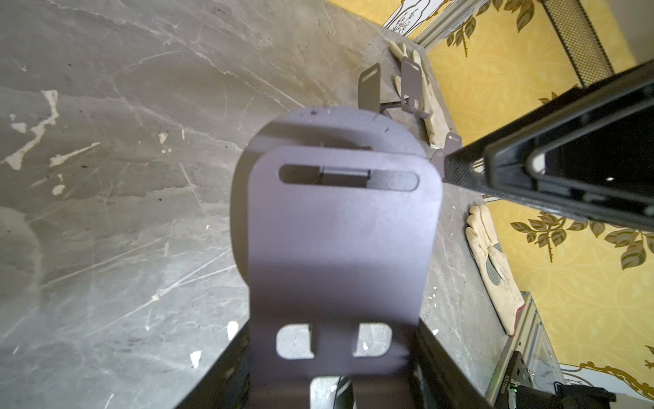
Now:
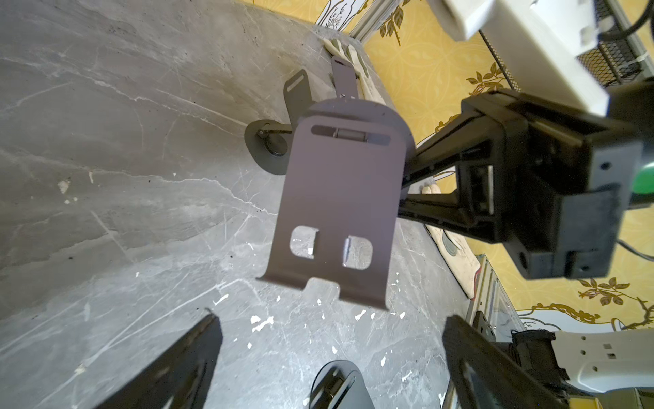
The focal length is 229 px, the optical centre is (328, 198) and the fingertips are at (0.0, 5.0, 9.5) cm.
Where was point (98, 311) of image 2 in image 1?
[174, 250]
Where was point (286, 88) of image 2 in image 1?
[361, 78]
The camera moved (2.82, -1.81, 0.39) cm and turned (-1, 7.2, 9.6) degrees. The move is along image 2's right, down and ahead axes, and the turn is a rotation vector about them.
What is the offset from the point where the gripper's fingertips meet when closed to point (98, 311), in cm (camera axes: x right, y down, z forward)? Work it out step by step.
In image 1: (174, 250)
Lens distortion: small
With the camera's turn undone = (174, 250) rotated by (1, -7.2, -9.6) degrees = (141, 280)
Disparity in x = 141 - 98 = 43 px
Pixels from centre = 141 - 328 = -187 px
Depth = (focal length * move right - pixels from centre * move ahead) / disparity = (229 * 2.82 - (-187) * 0.39) / 43 = (645.78 - (-72.93)) / 43 = 718.71 / 43 = 16.7 cm
Right of the camera ≈ -16.9 cm
Down from the camera ≈ 7.8 cm
From the fingertips = (right, down, depth) - fingertips = (-16.9, 7.8, 16.7) - (0.0, 5.0, 9.5) = (-16.9, 2.8, 7.2) cm
Would closing now pinch that exact spot? no
